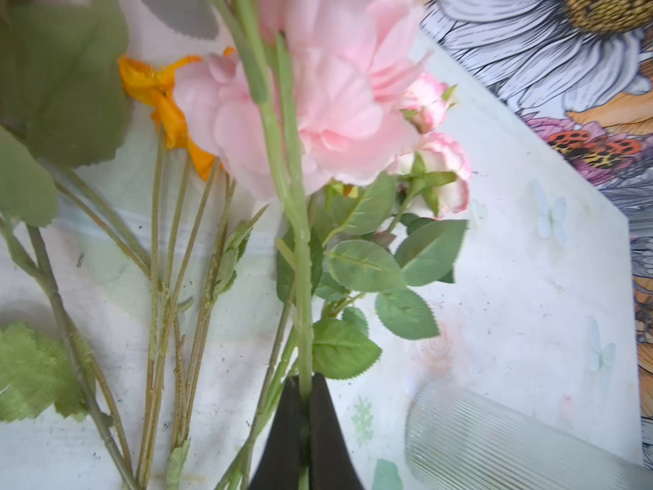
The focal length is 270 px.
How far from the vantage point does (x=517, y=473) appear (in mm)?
202

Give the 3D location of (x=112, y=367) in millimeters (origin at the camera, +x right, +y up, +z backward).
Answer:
(-121, -64, -148)

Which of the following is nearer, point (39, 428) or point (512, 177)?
point (39, 428)

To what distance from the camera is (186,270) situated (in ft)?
0.56

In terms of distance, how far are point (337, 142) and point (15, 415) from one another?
0.17 metres

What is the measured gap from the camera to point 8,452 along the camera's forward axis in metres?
0.12

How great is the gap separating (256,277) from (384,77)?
0.497ft

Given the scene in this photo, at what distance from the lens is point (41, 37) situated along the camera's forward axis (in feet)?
0.42

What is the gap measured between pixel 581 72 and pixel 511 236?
220 millimetres

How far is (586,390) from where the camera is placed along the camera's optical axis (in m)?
0.46

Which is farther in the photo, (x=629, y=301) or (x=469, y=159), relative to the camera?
(x=629, y=301)

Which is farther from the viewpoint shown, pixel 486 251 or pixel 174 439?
pixel 486 251

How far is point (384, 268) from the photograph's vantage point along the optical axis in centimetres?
18.5

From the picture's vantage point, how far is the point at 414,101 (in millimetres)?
225

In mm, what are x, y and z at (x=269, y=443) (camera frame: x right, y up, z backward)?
(-13, -42, -63)

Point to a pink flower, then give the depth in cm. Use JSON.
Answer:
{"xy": [340, 110], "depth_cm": 7.3}

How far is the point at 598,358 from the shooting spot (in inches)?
19.22

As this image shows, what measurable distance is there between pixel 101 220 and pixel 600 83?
1.918 feet
